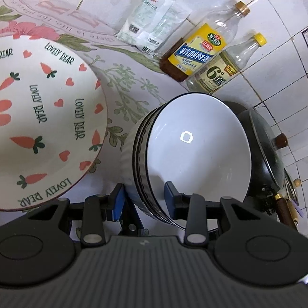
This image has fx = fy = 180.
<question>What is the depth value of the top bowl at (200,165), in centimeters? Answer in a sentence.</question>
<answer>The top bowl at (200,165) appears at a camera distance of 17.8 centimeters.</answer>
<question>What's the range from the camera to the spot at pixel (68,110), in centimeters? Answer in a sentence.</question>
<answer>The spot at pixel (68,110) appears at a camera distance of 17.5 centimeters.</answer>
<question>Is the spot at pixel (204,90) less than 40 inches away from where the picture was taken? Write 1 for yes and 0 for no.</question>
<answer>1</answer>
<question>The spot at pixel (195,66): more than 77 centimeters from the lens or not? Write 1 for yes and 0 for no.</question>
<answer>0</answer>
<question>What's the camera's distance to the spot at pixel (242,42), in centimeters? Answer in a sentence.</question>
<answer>Seen from the camera, the spot at pixel (242,42) lies at a depth of 32.5 centimeters.</answer>
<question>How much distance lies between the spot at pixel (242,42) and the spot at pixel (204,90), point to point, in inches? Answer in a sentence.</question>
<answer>distance from the spot at pixel (242,42) to the spot at pixel (204,90) is roughly 6.6 inches</answer>
